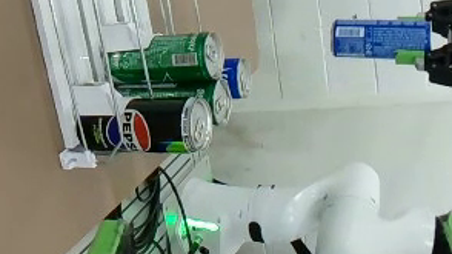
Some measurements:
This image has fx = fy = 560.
Give your best guess for how wide the black can at column 177, row 125 is. Reply in plain English.
The estimated width of the black can at column 177, row 125 is 5.2 centimetres.
Tell me the distance between the camera and the black can at column 177, row 125. Reply in plain English.
The distance between the lens and the black can at column 177, row 125 is 52.3 centimetres.
What's the span of the black can at column 177, row 125 along its longest direction? Reply in plain English.
Measured end to end, the black can at column 177, row 125 is approximately 13.6 centimetres.
